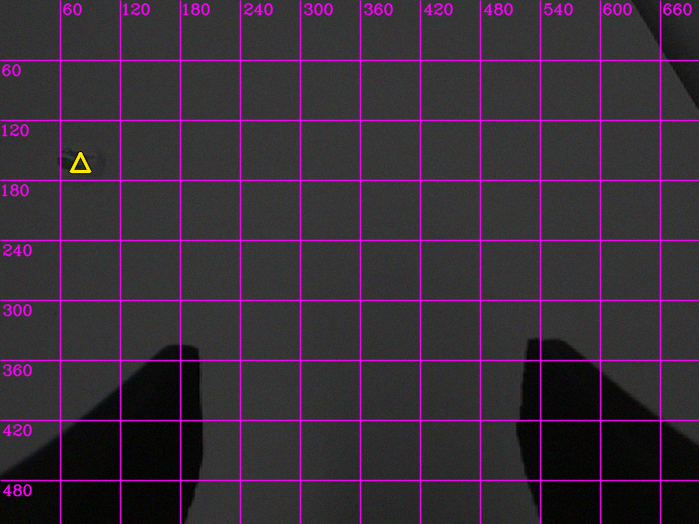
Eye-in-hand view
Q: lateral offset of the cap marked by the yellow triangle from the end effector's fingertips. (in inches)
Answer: Left by 7.5 inches.
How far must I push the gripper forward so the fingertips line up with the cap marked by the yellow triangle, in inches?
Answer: 14.2 inches.
